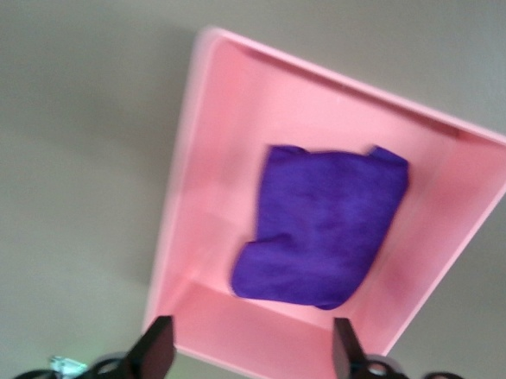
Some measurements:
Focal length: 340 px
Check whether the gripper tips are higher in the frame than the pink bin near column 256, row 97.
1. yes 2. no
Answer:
2. no
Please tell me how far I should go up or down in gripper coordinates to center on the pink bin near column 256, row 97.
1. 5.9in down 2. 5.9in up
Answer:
2. 5.9in up
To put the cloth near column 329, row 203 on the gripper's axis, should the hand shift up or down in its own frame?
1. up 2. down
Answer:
1. up
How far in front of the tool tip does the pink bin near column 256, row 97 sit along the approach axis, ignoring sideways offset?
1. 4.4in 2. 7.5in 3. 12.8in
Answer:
2. 7.5in
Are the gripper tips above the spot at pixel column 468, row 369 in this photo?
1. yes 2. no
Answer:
1. yes
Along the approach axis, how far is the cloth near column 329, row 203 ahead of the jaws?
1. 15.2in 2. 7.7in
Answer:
2. 7.7in
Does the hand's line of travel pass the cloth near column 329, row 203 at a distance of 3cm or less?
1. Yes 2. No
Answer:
2. No
